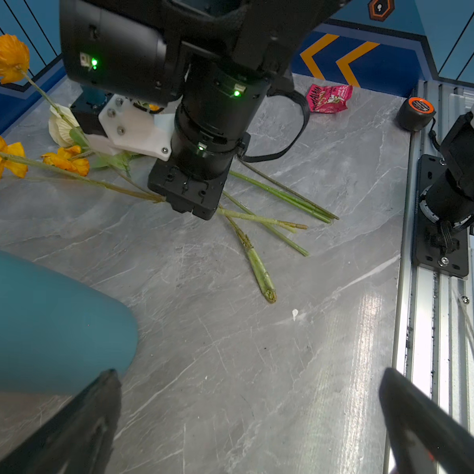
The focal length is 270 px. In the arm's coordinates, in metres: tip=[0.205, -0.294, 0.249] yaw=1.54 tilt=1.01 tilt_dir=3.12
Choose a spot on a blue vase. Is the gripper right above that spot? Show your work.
Blue vase: at (14, 328)
Going straight down, the gripper lands at: (251, 397)
Error right in the image: about -0.145 m
Error up in the image: about 0.035 m
Image right, in the arm's axes = (cos(yaw), sin(yaw)) = (cos(1.54), sin(1.54)) = (0.031, 1.000)
Image up, in the arm's axes = (-sin(yaw), cos(yaw)) = (-1.000, 0.031)
Move = error right * image right + error up * image up = -0.145 * (0.031, 1.000) + 0.035 * (-1.000, 0.031) = (-0.039, -0.144) m
Goal = tip + move = (0.205, -0.294) + (-0.039, -0.144) = (0.166, -0.438) m
Distance to move = sqrt((-0.039)^2 + (-0.144)^2) = 0.149 m
Lined up (within 0.02 m)? 0.149 >= 0.02, so no
